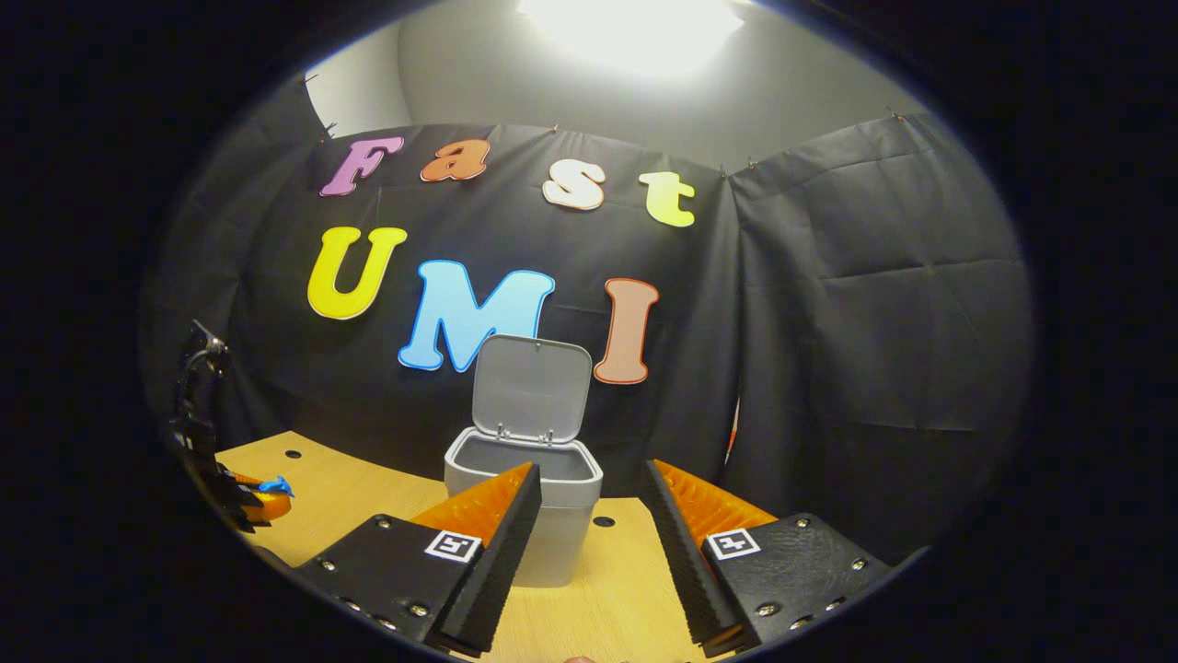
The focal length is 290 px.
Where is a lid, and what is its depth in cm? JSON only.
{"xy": [534, 371], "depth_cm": 47.4}
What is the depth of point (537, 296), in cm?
68.1
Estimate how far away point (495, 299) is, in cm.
65.2
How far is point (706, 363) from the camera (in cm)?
80.0
